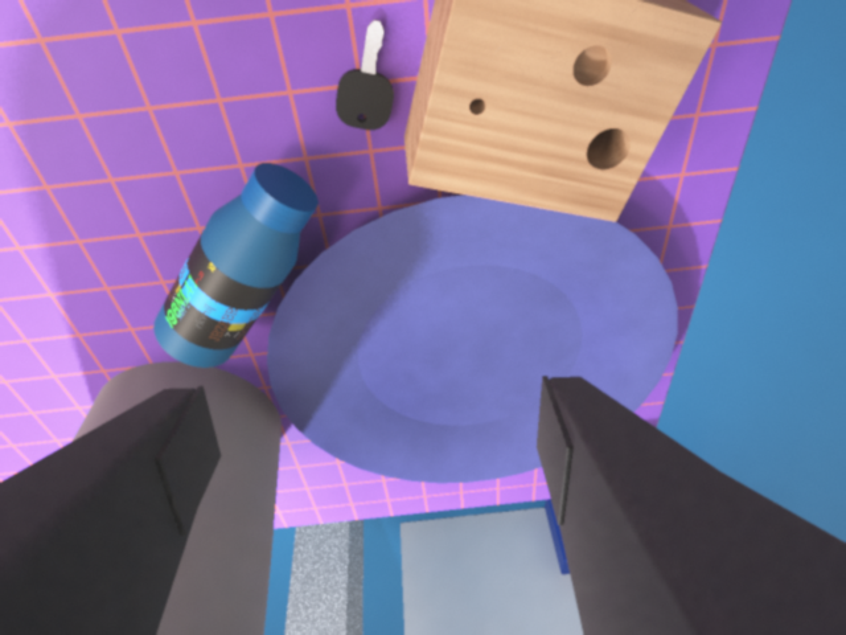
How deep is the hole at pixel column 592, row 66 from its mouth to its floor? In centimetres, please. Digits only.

0.5

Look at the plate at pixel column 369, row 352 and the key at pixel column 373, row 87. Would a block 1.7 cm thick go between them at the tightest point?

Yep

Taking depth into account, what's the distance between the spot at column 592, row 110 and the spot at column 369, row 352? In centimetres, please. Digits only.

18.7

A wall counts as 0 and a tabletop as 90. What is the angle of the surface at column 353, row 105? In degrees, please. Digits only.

90

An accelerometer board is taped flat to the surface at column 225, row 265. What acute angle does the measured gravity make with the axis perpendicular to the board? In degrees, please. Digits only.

22

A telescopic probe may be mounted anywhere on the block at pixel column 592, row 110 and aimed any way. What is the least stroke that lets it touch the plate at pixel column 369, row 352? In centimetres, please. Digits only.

0.7

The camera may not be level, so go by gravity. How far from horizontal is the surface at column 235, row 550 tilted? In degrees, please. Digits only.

88

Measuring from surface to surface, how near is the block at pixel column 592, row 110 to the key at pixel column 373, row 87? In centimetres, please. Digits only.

0.8

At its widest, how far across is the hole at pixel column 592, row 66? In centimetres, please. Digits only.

1.3

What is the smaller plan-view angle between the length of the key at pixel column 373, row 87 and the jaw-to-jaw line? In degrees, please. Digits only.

75

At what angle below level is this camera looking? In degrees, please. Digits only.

48

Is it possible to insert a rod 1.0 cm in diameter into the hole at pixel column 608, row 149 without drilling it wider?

Yep

